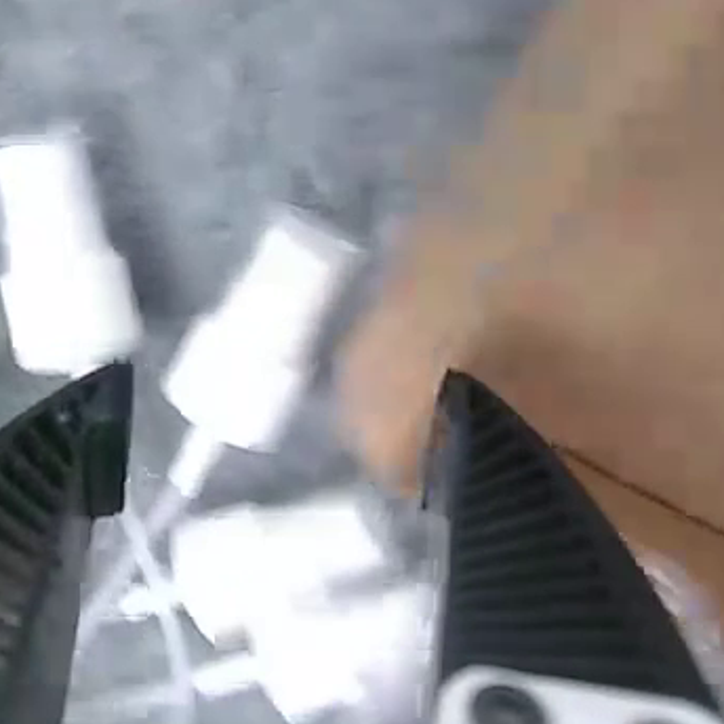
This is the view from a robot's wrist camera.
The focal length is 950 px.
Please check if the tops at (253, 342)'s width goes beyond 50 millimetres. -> nope
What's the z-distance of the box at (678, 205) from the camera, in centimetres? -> It's 18.6 centimetres away.
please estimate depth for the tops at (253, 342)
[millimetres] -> Its depth is about 186 millimetres.
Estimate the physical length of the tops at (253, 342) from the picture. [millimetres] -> Estimated 48 millimetres.
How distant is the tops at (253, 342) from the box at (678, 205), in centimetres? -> ~8.7 centimetres
